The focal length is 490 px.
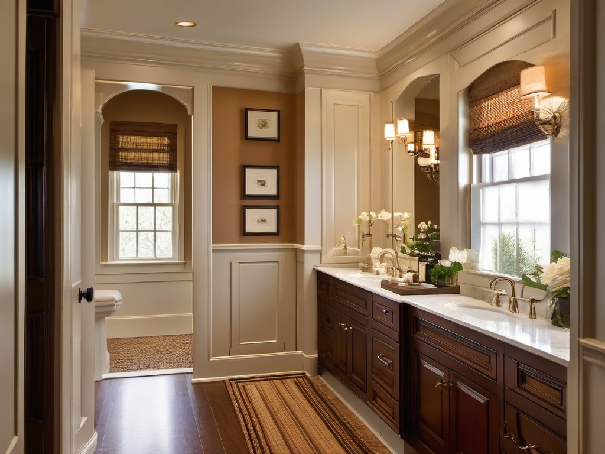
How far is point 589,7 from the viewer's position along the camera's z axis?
1.42 metres

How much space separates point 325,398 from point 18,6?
3.26 meters

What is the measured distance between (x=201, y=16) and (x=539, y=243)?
2645 mm

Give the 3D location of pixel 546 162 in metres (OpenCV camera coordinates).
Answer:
(1.27, -0.33, 2.53)

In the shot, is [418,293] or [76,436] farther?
[418,293]

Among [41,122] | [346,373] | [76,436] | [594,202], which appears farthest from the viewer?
[346,373]

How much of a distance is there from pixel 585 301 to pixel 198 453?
89.1 inches

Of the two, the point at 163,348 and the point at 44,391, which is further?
the point at 163,348

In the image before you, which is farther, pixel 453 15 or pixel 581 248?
pixel 453 15

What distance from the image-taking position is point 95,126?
5.00m

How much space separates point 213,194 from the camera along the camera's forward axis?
13.5ft

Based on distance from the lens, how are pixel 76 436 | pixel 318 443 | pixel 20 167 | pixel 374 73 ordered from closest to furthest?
pixel 20 167, pixel 76 436, pixel 318 443, pixel 374 73

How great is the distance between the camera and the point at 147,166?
5.45 meters

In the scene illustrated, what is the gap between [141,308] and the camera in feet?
17.9

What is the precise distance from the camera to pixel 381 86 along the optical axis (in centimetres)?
426

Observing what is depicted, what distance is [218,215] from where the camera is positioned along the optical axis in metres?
4.13

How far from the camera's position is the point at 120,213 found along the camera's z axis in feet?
18.0

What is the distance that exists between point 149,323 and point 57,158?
3.75 meters

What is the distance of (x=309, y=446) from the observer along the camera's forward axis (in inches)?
114

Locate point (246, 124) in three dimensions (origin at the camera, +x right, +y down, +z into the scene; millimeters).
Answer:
(-480, -882, 4188)

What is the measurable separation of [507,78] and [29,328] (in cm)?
272

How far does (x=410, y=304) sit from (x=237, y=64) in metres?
2.56

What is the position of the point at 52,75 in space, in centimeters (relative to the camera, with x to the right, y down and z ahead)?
(-105, -63, 204)
